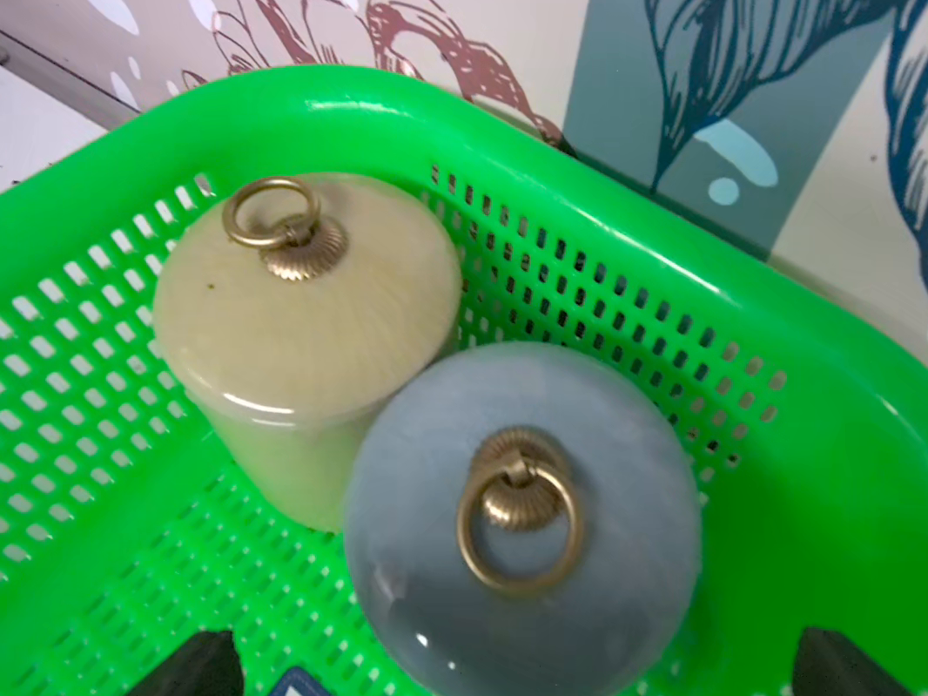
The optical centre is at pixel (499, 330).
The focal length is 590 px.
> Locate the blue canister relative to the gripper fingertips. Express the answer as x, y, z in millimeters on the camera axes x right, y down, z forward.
2, -17, 27
